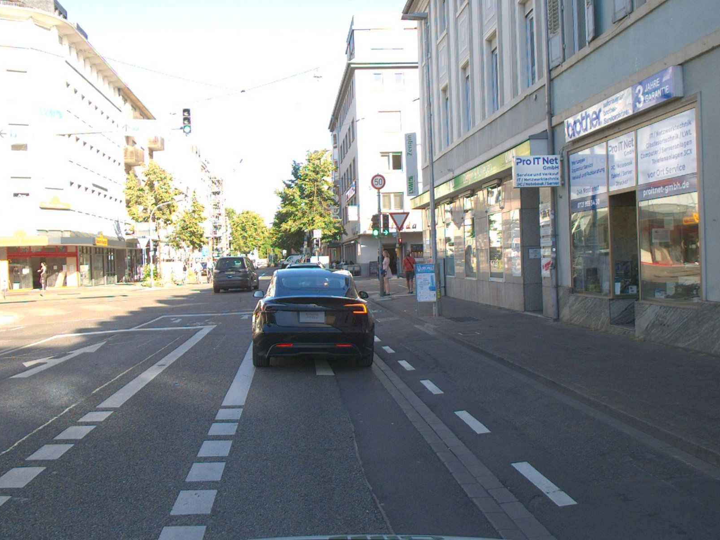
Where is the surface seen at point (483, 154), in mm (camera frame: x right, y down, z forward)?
(3528, -3163, 20914)

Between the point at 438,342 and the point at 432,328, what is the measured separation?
7.08 ft

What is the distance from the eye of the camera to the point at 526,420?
7.00 metres

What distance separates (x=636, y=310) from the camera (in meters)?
12.4

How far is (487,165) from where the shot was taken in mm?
18783

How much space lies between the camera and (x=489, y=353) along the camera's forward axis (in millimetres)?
11301

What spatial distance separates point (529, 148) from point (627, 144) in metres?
3.43

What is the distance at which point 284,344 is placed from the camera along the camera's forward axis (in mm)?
9972

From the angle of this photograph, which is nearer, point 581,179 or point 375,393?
point 375,393

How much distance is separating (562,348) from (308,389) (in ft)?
14.5

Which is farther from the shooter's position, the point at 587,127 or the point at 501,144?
the point at 501,144

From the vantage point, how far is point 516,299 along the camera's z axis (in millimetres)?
18243

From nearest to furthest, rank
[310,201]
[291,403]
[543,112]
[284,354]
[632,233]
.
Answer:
[291,403], [284,354], [632,233], [543,112], [310,201]

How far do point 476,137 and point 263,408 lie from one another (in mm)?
15150

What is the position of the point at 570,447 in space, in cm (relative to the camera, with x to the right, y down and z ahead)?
(172, 138, 599)

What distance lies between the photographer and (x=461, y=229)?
28724 mm

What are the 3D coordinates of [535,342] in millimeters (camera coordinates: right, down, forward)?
(2932, 1148, 12184)

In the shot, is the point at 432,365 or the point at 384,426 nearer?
the point at 384,426

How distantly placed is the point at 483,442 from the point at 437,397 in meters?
2.08

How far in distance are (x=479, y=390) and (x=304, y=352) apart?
8.30 feet

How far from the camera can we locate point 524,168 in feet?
48.3

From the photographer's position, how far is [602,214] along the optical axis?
48.3 feet

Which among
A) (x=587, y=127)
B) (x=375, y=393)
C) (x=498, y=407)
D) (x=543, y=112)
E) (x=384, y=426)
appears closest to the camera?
(x=384, y=426)
